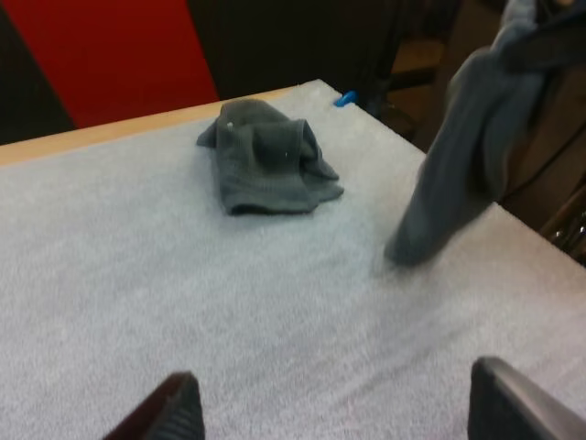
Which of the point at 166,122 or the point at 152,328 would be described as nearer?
the point at 152,328

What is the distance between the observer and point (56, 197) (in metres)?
0.629

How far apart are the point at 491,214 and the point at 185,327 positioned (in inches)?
16.47

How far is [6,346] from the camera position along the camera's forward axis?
490mm

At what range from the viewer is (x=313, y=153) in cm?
71.1

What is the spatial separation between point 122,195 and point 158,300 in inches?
6.44

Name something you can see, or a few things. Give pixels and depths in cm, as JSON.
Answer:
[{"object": "crumpled towel", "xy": [266, 160], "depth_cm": 69.8}]

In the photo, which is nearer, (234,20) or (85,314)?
(85,314)

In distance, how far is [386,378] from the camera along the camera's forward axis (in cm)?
52.2

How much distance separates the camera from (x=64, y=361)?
48.8 centimetres

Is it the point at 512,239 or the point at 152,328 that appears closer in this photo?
the point at 152,328

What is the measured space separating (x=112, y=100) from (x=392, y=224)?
0.596 metres

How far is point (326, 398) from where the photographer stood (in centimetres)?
49.7

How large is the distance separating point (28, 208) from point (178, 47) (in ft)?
1.675

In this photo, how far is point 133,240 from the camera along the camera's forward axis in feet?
1.978

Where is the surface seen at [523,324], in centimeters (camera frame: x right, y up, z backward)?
(23.2, -10.0, -59.6)

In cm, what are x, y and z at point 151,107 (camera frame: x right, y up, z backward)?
(-29.1, 23.3, -106.7)

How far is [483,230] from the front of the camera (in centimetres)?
69.8
